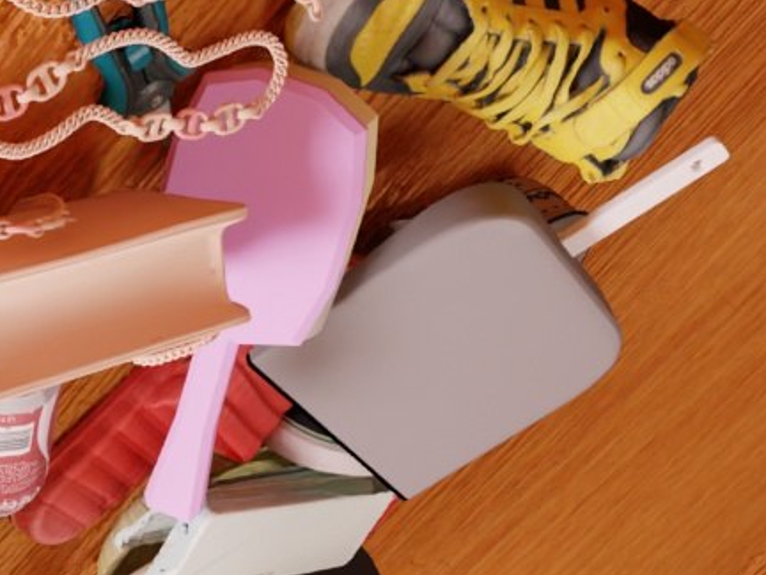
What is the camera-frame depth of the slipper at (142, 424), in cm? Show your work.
Opposite edges: (13, 522), (287, 399)
Physical size across the view: about 16.8 cm
Apparent size = sqrt((287 - 13)^2 + (522 - 399)^2) = 300 px
Focal length: about 1630 px
Depth = focal length * physical size / apparent size = 1630 * 16.8 / 300 = 91.3 cm
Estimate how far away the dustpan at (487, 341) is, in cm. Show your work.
Opposite edges: (347, 448), (715, 137)
Physical size across the view: about 25.9 cm
Apparent size = sqrt((715 - 347)^2 + (448 - 137)^2) = 482 px
Depth = focal length * physical size / apparent size = 1630 * 25.9 / 482 = 87.6 cm
